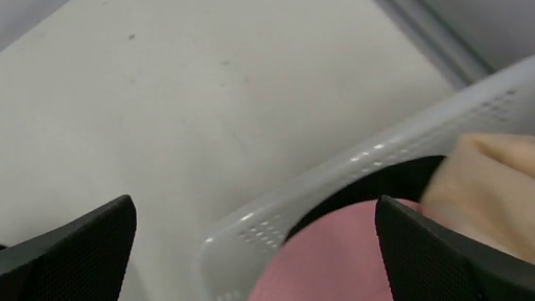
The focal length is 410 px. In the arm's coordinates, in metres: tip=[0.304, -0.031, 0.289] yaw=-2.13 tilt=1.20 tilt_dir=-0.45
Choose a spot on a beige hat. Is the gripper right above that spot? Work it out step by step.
Beige hat: pixel (516, 186)
Going straight down, the gripper lands at: (309, 234)
Error right in the image ≈ 0.136 m
Error up in the image ≈ 0.027 m
Image right, in the arm's axes = (cos(yaw), sin(yaw)) = (cos(-2.13), sin(-2.13)) = (-0.531, -0.848)
Image up, in the arm's axes = (-sin(yaw), cos(yaw)) = (0.848, -0.531)
Move = error right × image right + error up × image up = 0.136 × (-0.531, -0.848) + 0.027 × (0.848, -0.531) = (-0.049, -0.130) m
Target = tip + move = (0.304, -0.031) + (-0.049, -0.130) = (0.255, -0.161) m
Distance to move = √((-0.049)² + (-0.130)²) = 0.139 m
Lined up (within 0.02 m)? 0.139 ≥ 0.02, so no
